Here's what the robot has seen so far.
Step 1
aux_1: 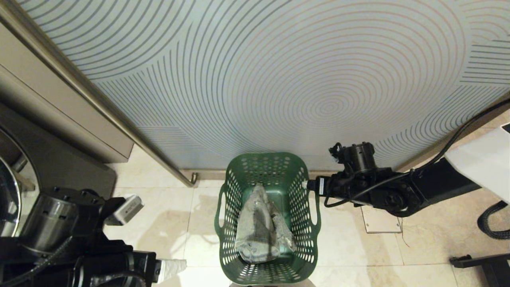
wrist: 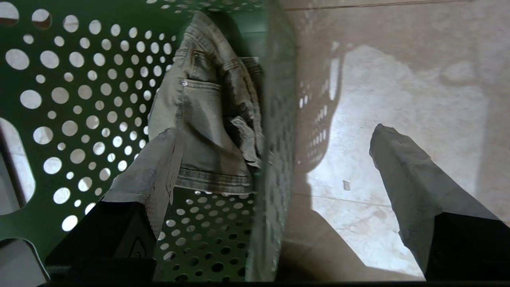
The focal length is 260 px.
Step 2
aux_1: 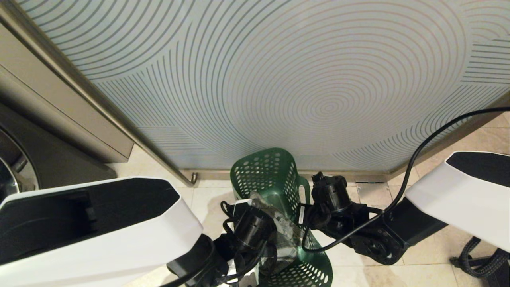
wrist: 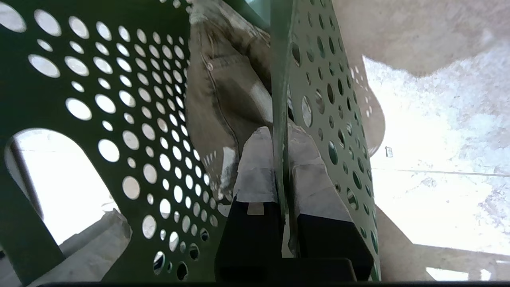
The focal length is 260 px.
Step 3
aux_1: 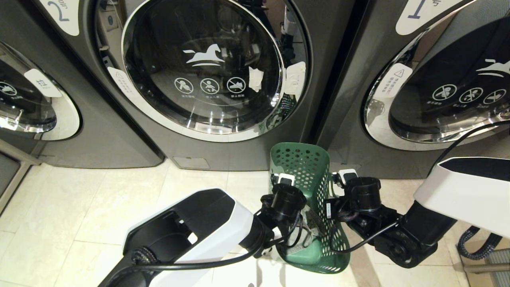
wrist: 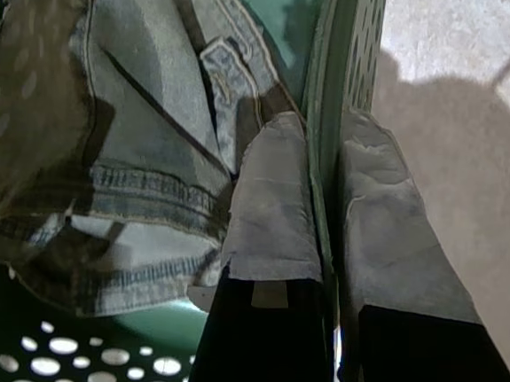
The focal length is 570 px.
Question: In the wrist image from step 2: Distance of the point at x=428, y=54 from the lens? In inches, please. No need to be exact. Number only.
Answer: 14

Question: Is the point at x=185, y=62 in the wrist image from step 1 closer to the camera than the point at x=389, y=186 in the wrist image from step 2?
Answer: Yes.

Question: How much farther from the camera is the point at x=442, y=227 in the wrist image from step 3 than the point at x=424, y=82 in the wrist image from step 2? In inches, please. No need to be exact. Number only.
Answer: 3

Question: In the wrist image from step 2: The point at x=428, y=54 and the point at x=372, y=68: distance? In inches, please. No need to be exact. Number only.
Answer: 3

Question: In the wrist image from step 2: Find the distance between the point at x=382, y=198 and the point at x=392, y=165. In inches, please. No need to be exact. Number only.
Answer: 3

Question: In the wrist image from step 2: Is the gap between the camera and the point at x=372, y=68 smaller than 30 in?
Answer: Yes.

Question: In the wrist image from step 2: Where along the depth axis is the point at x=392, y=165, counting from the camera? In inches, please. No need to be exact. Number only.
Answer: 17

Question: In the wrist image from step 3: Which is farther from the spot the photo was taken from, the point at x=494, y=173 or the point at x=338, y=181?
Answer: point at x=494, y=173

